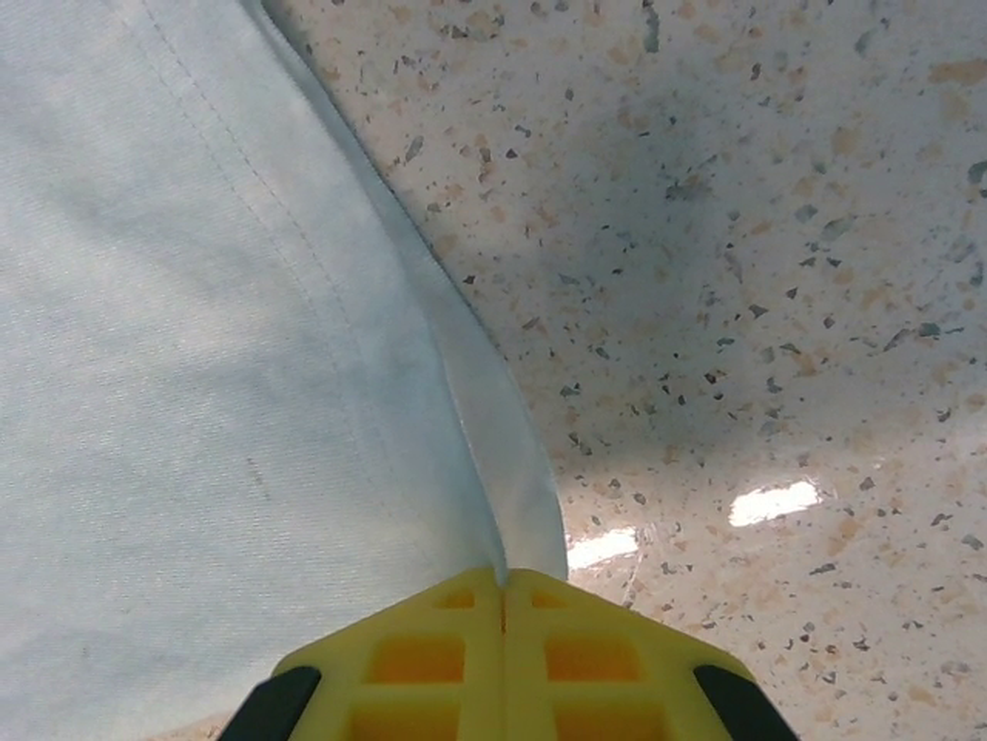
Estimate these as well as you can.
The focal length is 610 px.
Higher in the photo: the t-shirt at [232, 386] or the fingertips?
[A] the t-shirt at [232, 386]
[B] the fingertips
A
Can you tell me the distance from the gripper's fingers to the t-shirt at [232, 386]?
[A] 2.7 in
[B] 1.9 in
A
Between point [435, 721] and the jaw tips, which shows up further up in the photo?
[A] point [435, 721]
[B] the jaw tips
B
